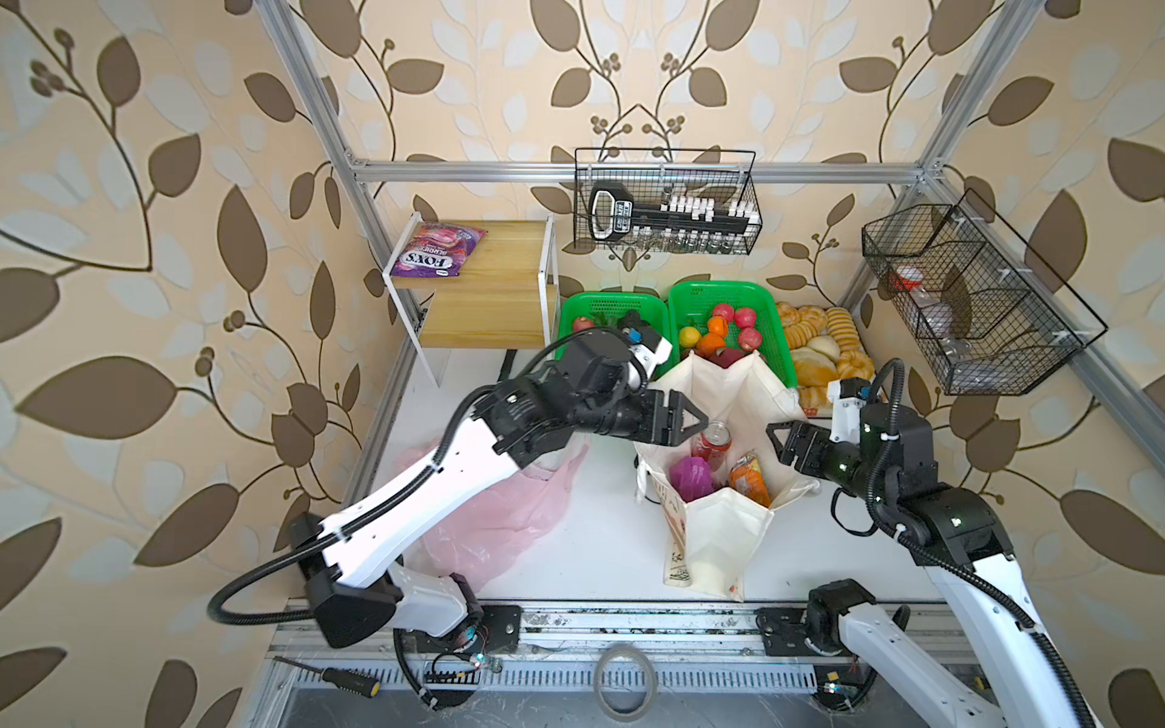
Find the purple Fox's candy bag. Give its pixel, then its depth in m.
(435, 249), 0.851 m
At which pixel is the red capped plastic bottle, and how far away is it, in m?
(908, 278), 0.818 m
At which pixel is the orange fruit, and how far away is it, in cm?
(718, 325), 113.8 cm
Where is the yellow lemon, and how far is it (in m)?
(690, 336), 1.125 m
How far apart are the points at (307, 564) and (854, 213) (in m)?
1.169
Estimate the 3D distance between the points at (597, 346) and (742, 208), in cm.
52.8
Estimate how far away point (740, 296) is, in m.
1.178
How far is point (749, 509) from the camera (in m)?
0.615
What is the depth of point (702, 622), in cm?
76.6
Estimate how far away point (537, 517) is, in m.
0.831
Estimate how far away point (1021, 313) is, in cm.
69.2
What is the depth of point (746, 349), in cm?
111.9
